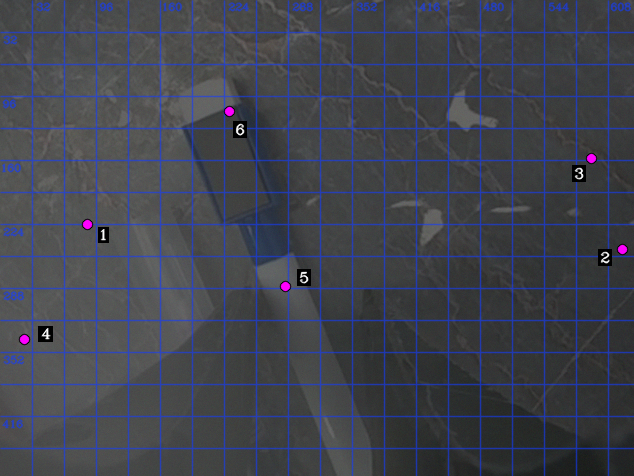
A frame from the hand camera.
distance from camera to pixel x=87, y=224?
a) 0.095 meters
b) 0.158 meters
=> b
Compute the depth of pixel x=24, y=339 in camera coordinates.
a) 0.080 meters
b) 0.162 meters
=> b
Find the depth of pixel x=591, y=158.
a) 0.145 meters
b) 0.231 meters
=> a
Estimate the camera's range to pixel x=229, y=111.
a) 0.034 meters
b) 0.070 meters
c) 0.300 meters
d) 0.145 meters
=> d
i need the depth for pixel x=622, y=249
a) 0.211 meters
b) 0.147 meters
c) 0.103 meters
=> b
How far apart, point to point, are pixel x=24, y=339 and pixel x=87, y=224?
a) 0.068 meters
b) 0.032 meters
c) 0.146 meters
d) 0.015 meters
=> b
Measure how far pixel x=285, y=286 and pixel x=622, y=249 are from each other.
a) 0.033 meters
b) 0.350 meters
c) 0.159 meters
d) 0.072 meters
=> d
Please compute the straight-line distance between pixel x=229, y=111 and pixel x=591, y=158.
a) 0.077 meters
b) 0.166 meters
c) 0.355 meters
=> a
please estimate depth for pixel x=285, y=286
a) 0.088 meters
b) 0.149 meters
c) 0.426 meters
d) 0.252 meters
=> b
